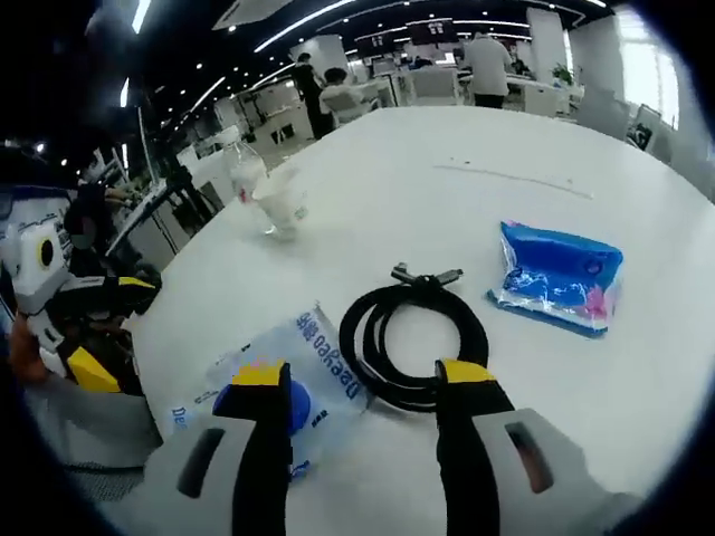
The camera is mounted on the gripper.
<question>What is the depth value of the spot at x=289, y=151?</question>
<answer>3.573 meters.</answer>
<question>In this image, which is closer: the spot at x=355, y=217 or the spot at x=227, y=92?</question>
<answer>The spot at x=355, y=217.</answer>
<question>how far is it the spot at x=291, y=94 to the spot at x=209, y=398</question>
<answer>5.537 meters.</answer>
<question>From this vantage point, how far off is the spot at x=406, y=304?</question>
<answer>0.201 meters.</answer>
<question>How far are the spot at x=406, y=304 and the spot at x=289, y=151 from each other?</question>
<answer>4.098 meters.</answer>
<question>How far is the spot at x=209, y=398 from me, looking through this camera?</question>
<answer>0.170 meters.</answer>
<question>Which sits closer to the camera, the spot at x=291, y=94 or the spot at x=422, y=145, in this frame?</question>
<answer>The spot at x=422, y=145.</answer>
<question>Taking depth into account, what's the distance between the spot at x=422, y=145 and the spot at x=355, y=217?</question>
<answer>0.273 meters.</answer>
